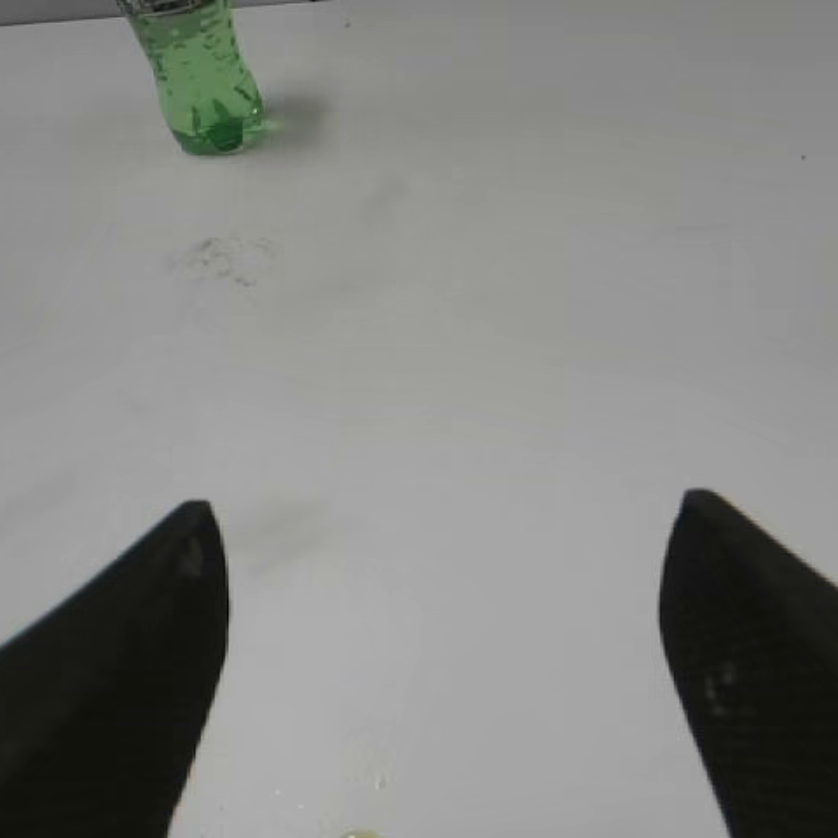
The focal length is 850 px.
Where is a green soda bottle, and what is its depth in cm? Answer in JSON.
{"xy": [210, 96], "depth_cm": 51.0}
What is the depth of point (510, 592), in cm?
35.8
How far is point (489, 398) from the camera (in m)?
0.417
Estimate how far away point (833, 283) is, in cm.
44.6
